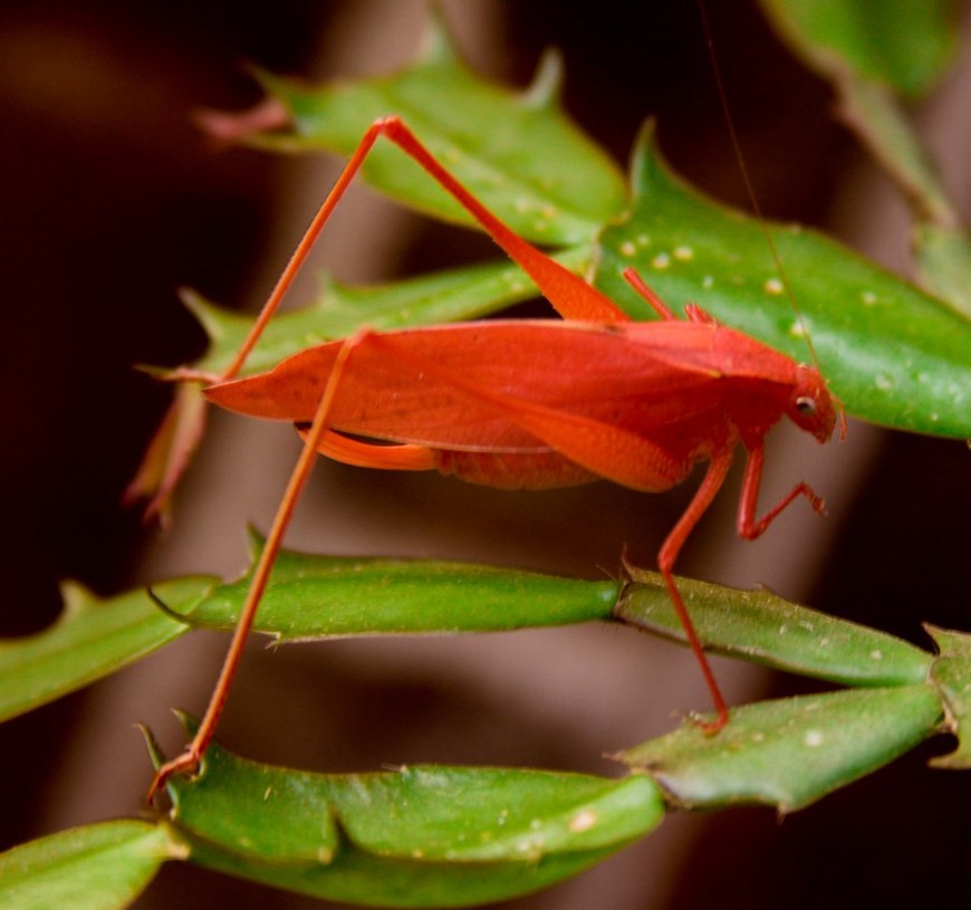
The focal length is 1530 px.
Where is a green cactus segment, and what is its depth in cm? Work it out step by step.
Position in the image: (789, 747)
Opposite edges: (624, 763), (941, 714)
Apparent size = √((941 − 624)² + (763 − 714)²) = 321 px
Physical size ≈ 2.4 cm
Depth = focal length × physical size / apparent size = 1530 × 2.4 / 321 = 11.4 cm
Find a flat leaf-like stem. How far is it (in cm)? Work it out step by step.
Position in the image: (405, 597)
Opposite edges: (194, 611), (616, 594)
Apparent size = √((616 − 194)² + (611 − 594)²) = 422 px
Physical size ≈ 3.6 cm
Depth = focal length × physical size / apparent size = 1530 × 3.6 / 422 = 13.1 cm
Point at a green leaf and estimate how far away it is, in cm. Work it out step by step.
Position in the image: (407, 830)
Opposite edges: (175, 821), (649, 830)
Apparent size = √((649 − 175)² + (830 − 821)²) = 474 px
Physical size ≈ 3.5 cm
Depth = focal length × physical size / apparent size = 1530 × 3.5 / 474 = 11.3 cm
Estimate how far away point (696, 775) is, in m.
0.11
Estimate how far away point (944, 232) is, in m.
0.18
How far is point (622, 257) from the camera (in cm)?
15.6
